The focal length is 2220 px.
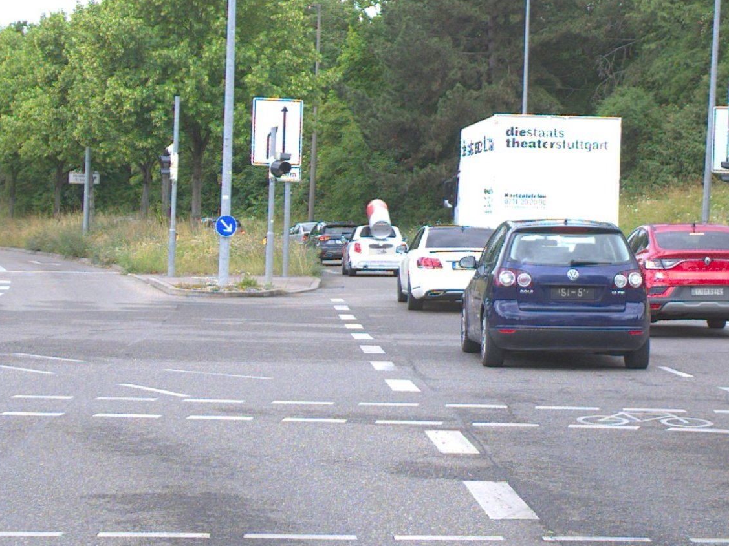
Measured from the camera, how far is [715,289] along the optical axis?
28773 mm

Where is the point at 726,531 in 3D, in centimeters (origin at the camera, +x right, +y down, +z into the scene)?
(176, 124, 1079)

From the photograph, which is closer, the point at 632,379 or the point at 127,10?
the point at 632,379

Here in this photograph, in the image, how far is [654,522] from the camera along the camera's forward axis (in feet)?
36.5

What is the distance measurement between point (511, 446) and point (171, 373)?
24.1 feet

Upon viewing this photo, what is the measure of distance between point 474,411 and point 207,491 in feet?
18.7

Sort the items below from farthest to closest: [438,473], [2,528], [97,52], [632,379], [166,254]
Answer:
[97,52]
[166,254]
[632,379]
[438,473]
[2,528]

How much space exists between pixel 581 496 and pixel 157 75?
50.2 metres

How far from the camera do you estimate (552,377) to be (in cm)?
2160

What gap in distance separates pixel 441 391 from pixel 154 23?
42680 millimetres

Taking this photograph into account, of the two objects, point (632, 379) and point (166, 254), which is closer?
point (632, 379)

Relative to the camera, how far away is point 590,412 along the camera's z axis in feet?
57.3

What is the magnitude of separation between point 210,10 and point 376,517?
5218 centimetres

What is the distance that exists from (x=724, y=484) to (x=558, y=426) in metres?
3.55

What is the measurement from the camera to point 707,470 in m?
13.4

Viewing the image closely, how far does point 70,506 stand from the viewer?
11282 millimetres

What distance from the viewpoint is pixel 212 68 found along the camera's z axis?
199ft

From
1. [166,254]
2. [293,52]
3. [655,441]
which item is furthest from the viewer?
[293,52]

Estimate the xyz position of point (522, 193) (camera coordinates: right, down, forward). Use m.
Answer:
(3.16, -1.58, 44.26)

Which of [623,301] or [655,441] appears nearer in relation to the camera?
[655,441]

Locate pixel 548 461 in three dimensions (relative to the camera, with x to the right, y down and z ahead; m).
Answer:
(1.14, 1.16, 13.78)

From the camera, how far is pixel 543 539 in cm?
1043

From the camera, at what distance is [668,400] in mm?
18961
